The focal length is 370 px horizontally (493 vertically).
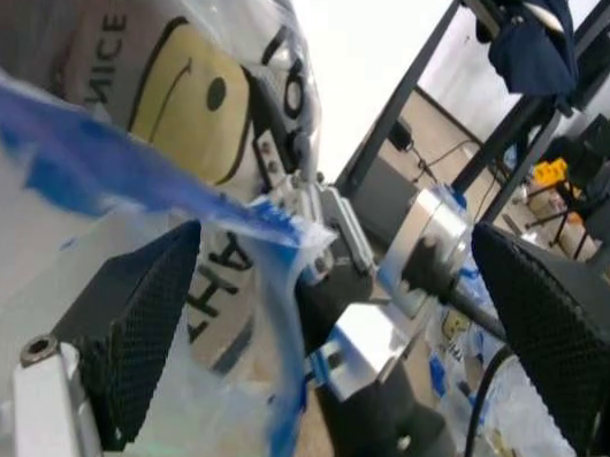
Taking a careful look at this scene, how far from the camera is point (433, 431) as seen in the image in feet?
0.59

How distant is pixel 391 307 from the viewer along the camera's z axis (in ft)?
0.60

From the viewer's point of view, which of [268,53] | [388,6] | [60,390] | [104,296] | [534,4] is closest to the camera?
[60,390]

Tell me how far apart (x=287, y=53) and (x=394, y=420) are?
0.15 m

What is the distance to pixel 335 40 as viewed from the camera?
1.906 feet

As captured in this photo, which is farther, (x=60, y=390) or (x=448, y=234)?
(x=448, y=234)

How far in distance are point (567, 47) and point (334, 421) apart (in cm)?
108.7

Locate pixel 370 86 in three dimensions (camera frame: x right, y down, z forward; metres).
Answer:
(0.116, -0.188, 0.669)

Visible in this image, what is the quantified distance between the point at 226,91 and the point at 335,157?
1.714 ft

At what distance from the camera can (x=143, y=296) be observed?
8.8cm

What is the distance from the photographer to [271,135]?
22.8cm

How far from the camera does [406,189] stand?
142.9 cm

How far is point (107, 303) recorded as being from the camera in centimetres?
8.5

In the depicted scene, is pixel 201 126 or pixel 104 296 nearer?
pixel 104 296

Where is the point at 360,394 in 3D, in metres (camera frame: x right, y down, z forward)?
(0.027, 0.060, 0.180)

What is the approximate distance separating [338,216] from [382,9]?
17.37 inches

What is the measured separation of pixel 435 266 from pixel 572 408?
8.6 cm

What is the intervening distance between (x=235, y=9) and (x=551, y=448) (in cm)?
82.9

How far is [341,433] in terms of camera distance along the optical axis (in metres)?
0.19

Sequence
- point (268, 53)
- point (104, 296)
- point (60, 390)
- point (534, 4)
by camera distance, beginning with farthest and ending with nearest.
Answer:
1. point (534, 4)
2. point (268, 53)
3. point (104, 296)
4. point (60, 390)

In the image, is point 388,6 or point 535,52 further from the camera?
point 535,52

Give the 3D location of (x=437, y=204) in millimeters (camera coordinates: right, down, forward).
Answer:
(62, -8, 173)

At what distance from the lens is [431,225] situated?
0.558 feet
